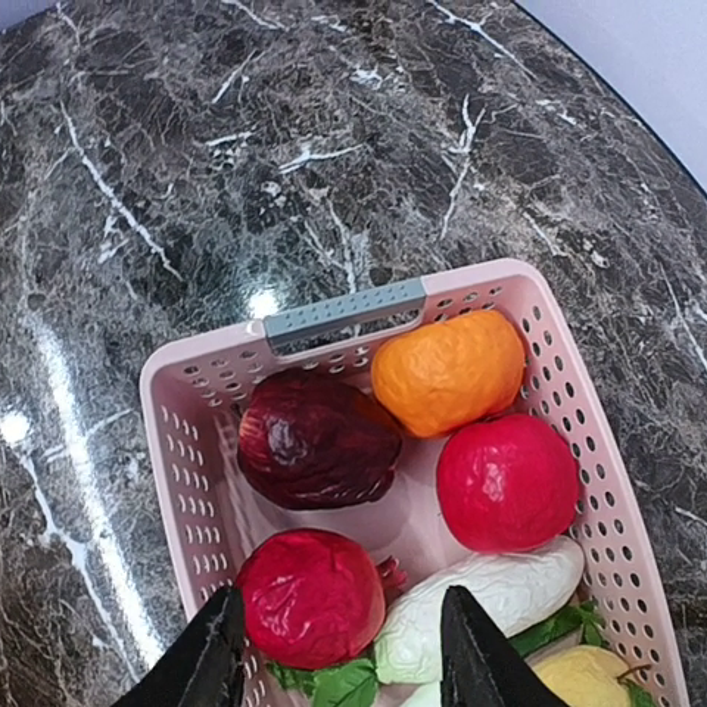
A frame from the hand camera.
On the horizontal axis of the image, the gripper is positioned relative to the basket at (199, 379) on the right.
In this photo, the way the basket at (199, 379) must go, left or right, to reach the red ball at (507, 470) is right.
